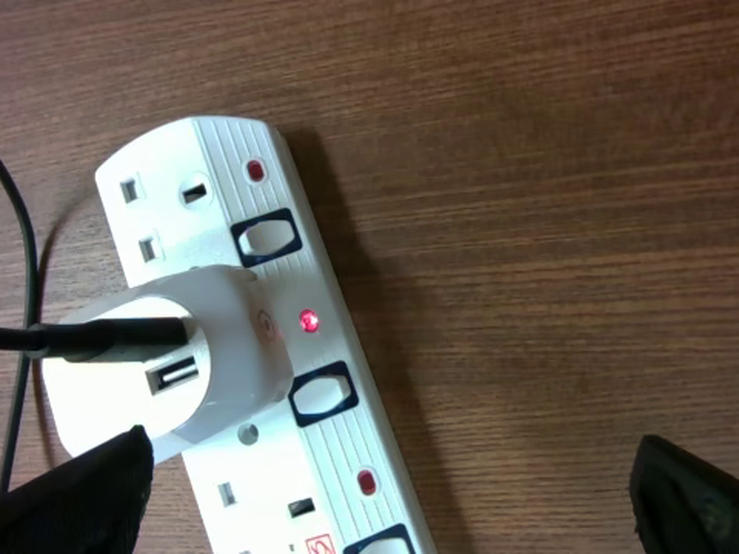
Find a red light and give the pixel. [308, 322]
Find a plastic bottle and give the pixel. I'd need a view that shows the plastic bottle, and this one doesn't.
